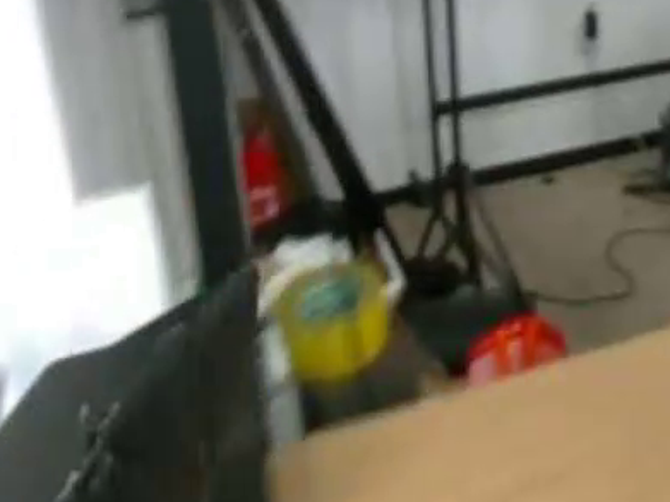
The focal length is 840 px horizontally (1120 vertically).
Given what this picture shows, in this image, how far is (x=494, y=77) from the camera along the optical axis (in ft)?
9.994

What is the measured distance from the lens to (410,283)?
227.7 centimetres

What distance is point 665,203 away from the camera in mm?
2814

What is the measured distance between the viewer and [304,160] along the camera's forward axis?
8.597 ft

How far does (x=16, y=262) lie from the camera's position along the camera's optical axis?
50.5 cm

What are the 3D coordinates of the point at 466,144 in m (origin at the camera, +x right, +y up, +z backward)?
(0.493, 0.291, -3.065)

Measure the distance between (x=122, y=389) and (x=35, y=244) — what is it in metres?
0.429

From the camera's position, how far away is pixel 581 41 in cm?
307.2

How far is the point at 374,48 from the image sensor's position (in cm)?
291.6

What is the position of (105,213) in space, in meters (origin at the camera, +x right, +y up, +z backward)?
(-0.127, 0.015, -0.517)

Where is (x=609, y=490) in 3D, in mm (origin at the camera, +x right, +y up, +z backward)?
(194, -128, -564)

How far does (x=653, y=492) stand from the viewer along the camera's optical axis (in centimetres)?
55.5

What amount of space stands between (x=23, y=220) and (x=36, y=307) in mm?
70

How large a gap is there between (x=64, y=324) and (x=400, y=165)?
8.435 feet

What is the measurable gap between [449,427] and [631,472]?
14.7cm

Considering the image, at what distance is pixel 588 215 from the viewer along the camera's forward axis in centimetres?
281.9
